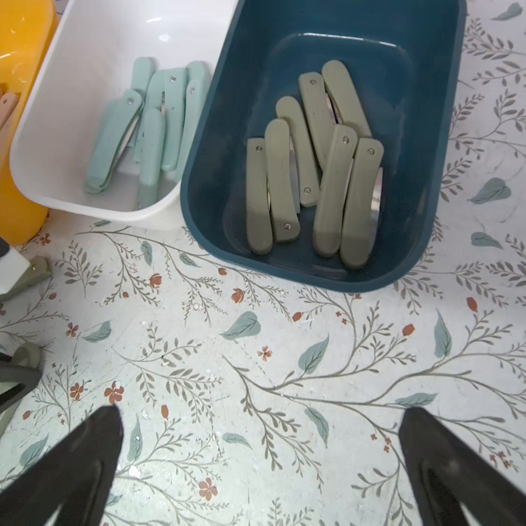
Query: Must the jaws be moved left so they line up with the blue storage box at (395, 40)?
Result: No
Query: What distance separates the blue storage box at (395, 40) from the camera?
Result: About 10.6 inches from the camera.
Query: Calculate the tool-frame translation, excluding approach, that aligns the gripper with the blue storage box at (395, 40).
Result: Shift 4.7 inches to the right and 5.2 inches up.
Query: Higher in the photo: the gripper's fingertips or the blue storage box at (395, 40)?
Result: The blue storage box at (395, 40) is higher in the photo.
